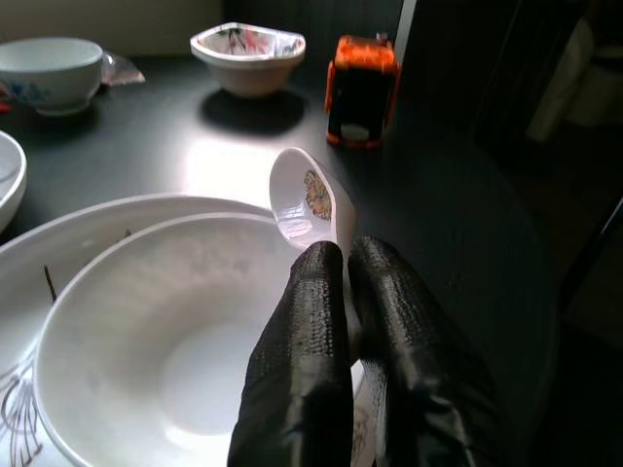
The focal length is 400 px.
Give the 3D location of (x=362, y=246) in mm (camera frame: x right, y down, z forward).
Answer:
(12, 4, 91)

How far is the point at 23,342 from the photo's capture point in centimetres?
20.8

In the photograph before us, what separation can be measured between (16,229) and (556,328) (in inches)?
14.61

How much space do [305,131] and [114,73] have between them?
10.83 inches

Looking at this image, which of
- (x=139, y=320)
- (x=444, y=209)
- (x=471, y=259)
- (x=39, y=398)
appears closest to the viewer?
(x=39, y=398)

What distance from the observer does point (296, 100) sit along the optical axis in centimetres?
50.2

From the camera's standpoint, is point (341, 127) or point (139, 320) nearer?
point (139, 320)

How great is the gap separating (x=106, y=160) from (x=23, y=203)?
8.3 centimetres

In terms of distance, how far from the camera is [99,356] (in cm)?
16.8

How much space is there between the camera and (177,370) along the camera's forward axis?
19.1cm

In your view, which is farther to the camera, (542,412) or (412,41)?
(412,41)

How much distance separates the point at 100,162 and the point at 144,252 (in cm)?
20.9

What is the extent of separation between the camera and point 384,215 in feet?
1.079

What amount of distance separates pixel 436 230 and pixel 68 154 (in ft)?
1.105

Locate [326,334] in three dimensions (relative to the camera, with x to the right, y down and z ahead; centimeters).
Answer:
(0.3, 1.6, 6.2)

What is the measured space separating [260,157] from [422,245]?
0.181 meters

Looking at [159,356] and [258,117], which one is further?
[258,117]

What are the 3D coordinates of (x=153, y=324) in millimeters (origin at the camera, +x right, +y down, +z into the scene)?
(-76, 45, 191)

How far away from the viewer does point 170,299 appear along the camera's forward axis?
19.6 cm

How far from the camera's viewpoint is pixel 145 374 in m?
0.182

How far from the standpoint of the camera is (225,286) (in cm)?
20.5

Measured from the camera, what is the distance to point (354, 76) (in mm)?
372

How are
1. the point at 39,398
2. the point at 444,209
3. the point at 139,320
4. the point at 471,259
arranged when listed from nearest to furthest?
the point at 39,398 → the point at 139,320 → the point at 471,259 → the point at 444,209
